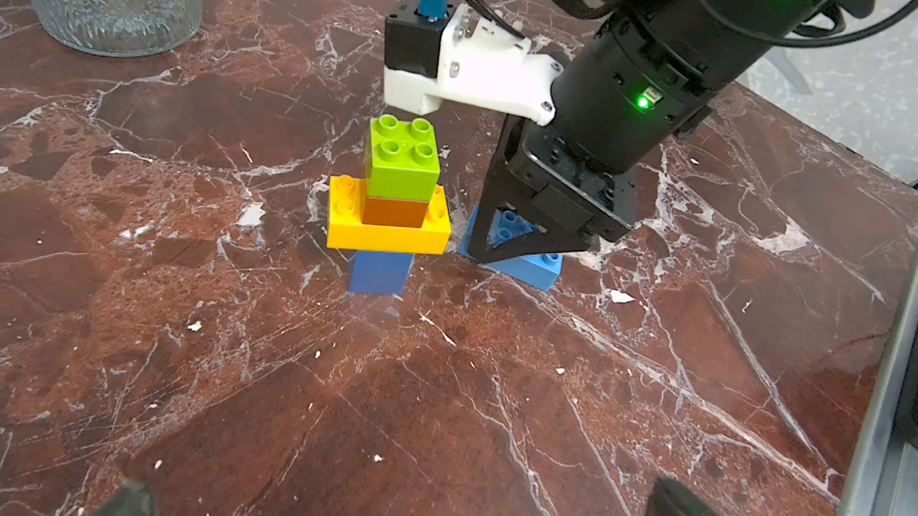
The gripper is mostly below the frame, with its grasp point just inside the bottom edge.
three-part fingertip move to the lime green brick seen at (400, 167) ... Left by 0.0 cm / up by 1.0 cm / forward by 15.1 cm.
